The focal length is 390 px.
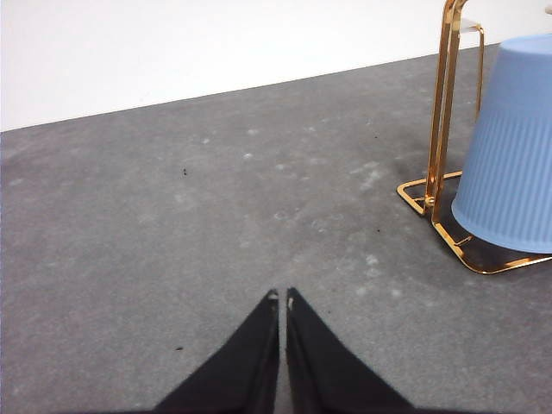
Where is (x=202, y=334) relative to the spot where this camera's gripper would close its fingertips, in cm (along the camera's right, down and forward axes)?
(-5.4, 5.5, 13.8)

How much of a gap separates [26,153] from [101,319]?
1.294ft

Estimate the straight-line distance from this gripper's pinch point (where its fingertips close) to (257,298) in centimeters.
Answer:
16.4

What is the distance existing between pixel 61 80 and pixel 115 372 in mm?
550

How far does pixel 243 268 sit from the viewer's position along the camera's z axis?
0.31m

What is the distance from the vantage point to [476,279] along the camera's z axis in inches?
10.86

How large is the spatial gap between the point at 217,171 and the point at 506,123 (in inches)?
12.13

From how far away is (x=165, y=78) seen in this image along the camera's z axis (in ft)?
2.17

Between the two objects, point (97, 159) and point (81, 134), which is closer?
point (97, 159)

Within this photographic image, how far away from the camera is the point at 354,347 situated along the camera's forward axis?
0.24m

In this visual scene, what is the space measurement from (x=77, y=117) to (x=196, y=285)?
0.51 meters

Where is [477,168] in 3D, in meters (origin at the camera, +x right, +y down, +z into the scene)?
(0.119, -0.024, 0.241)

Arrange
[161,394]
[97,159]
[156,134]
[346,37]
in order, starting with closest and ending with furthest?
[161,394], [97,159], [156,134], [346,37]

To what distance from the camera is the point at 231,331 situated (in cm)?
26.1

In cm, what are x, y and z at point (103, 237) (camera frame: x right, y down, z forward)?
(-16.7, 2.8, 36.7)

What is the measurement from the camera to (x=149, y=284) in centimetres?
30.7

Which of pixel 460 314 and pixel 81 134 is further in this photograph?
pixel 81 134

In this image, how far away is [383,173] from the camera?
40.7 centimetres

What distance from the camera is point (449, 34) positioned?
25.3 centimetres

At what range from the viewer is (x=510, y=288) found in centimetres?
26.6

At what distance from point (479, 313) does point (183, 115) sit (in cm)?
51.1

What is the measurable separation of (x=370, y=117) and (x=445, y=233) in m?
0.26

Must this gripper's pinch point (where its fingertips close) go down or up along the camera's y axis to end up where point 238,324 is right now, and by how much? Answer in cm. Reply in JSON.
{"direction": "down", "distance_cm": 5.0}

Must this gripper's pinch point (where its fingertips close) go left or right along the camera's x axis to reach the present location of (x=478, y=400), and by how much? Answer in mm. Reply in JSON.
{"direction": "right", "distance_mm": 102}

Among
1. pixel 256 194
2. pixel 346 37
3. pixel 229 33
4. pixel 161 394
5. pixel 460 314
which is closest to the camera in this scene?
pixel 161 394

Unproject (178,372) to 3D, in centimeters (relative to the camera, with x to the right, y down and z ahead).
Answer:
(-6.3, 10.1, 24.0)

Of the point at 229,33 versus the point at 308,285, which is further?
the point at 229,33
